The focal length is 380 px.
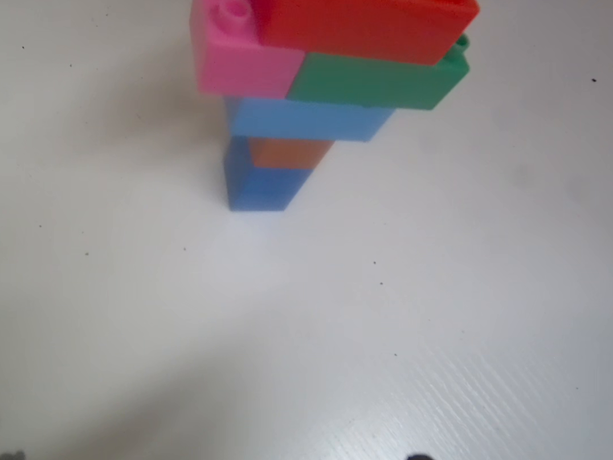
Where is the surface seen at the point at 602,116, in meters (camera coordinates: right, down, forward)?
(0.223, -0.081, 0.372)

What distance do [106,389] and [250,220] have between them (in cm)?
10.2

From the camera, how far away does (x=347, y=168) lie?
23.9cm

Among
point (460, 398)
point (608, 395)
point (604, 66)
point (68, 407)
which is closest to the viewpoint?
point (68, 407)

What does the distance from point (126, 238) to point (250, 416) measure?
94mm

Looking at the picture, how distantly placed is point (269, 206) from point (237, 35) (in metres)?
0.099

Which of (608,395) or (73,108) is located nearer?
(73,108)

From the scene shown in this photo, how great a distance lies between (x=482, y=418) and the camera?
8.21 inches

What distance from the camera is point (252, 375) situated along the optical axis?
0.166 meters

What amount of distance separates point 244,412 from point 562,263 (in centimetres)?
22.2

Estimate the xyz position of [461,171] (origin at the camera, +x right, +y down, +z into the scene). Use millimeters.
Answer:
(94, -34, 279)

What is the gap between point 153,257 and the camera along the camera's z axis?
0.549ft

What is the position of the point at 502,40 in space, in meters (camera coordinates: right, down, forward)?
(0.150, -0.142, 0.366)

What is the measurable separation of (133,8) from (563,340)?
1.016 ft

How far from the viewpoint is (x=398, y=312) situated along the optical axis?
21.3 cm

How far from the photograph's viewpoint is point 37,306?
5.40 inches

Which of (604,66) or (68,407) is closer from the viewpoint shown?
(68,407)

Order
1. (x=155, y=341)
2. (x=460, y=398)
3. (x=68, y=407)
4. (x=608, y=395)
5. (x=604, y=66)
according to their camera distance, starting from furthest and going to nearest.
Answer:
(x=604, y=66)
(x=608, y=395)
(x=460, y=398)
(x=155, y=341)
(x=68, y=407)

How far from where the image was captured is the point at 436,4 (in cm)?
11.8

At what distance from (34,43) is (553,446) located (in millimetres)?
334

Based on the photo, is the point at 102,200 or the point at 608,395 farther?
the point at 608,395

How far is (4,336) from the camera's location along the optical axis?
128 mm

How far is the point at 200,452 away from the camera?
144mm
